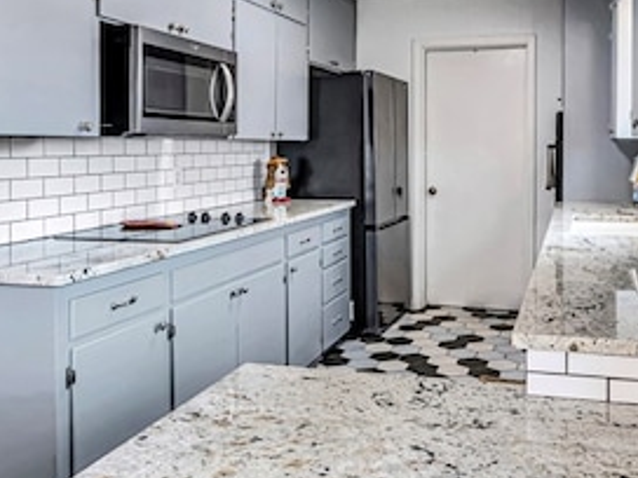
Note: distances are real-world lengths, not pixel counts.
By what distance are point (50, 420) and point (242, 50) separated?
206cm

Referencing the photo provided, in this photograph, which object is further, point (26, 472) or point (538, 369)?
point (26, 472)

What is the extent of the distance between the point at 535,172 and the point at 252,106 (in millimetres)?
2112

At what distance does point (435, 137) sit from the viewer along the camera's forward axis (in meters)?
5.07

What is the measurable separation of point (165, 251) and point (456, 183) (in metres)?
2.96

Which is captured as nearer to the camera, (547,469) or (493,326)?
(547,469)

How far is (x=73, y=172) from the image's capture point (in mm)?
3051

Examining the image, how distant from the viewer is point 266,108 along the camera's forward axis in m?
3.91

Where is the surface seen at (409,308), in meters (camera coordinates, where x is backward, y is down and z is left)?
(-5.12, 0.48, -0.66)

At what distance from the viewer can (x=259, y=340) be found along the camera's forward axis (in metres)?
3.32

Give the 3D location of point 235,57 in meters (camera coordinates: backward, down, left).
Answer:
(-3.46, -0.88, 0.39)

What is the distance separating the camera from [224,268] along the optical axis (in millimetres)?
3009

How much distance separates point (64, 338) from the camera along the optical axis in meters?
2.17

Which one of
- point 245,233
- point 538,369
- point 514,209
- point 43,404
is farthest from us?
point 514,209

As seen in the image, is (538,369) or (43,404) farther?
(43,404)

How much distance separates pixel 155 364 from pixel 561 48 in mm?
3247

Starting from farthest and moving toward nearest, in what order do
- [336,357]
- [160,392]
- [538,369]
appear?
[336,357] > [160,392] > [538,369]

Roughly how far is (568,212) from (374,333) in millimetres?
1542

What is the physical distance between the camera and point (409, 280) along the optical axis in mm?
5079

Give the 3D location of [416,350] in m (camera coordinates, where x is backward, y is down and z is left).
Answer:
(-4.19, 0.63, -0.58)

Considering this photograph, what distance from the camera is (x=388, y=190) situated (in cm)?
461

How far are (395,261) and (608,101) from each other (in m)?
1.74

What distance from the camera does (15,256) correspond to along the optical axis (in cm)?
249
